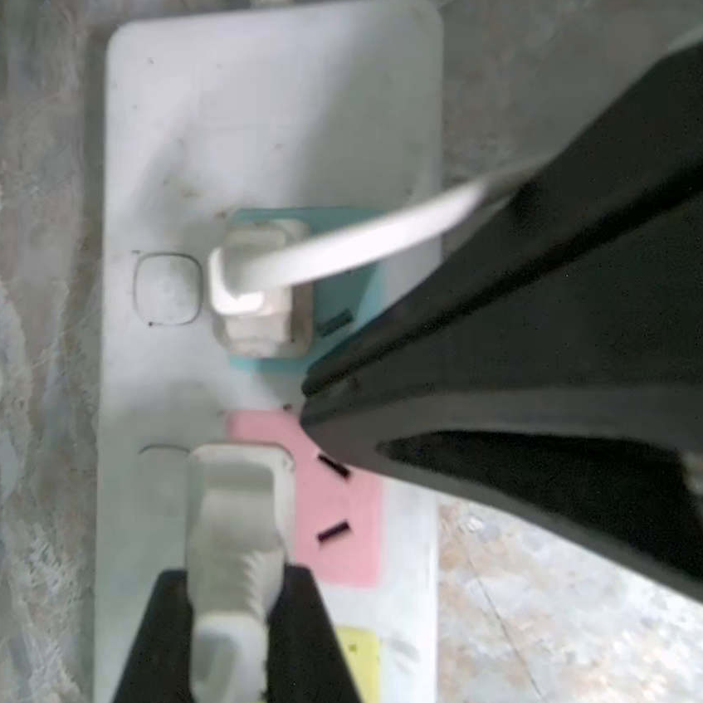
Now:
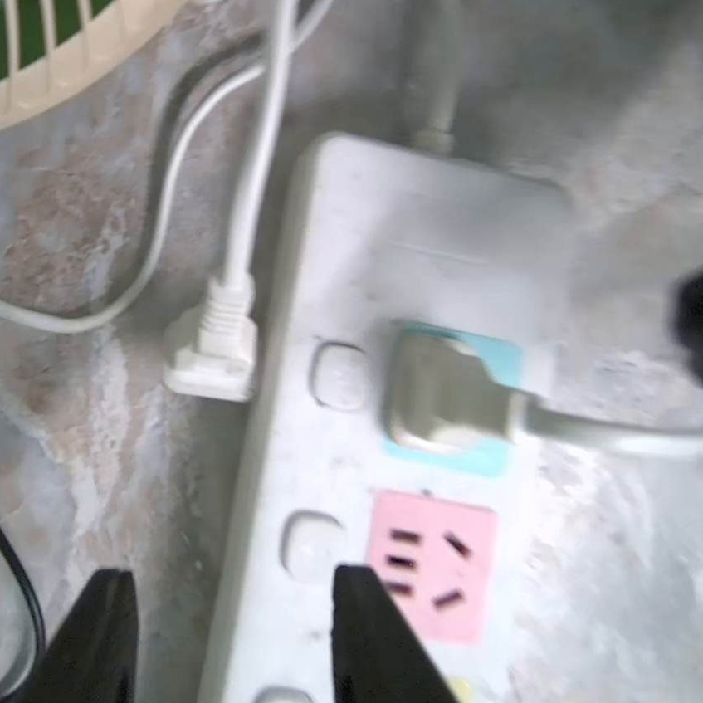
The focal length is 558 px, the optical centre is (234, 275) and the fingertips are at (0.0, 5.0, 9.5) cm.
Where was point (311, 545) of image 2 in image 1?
[166, 480]
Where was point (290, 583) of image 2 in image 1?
[147, 521]
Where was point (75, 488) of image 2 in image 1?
out of view
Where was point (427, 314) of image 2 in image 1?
[260, 198]
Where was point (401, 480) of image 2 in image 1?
[253, 396]
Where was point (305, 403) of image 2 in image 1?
[134, 326]
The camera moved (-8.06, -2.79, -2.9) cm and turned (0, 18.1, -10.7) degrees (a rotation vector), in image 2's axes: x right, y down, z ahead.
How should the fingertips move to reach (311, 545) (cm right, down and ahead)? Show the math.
Same point in image 1: (166, 480)
Lens distortion: small
Without the rotation = (166, 480) rotated by (0, -18.1, 10.7) degrees = (-69, 466)
Shift in x = -69 − 311 = -380 px
Pixels from centre = -69 − 234 = -303 px
Depth = (focal length × move right − pixels from centre × move ahead) / shift = (558 × (-8.06) − (-303) × (-2.9)) / (-380) = (-4497.48 − 878.7) / (-380) = -5376.18 / (-380) = 14.1 cm
Right of the camera ≈ 2.0 cm
Down from the camera ≈ 6.4 cm
Offset = (right, down, depth) − fingertips = (2.0, 6.4, 14.1) − (0.0, 5.0, 9.5) = (2.0, 1.4, 4.6) cm
Between the fingers? no
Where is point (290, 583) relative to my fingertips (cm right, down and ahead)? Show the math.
Same point in image 1: (147, 521)
Lens distortion: small
Without the rotation = (147, 521) rotated by (0, -18.1, 10.7) degrees = (-101, 511)
Shift in x = -101 − 290 = -391 px
Pixels from centre = -101 − 234 = -335 px
Depth = (focal length × move right − pixels from centre × move ahead) / shift = (558 × (-8.06) − (-335) × (-2.9)) / (-391) = (-4497.48 − 971.5) / (-391) = -5468.98 / (-391) = 14.0 cm
Right of the camera ≈ 1.4 cm
Down from the camera ≈ 7.2 cm
Offset = (right, down, depth) − fingertips = (1.4, 7.2, 14.0) − (0.0, 5.0, 9.5) = (1.4, 2.2, 4.5) cm
Between the fingers? no
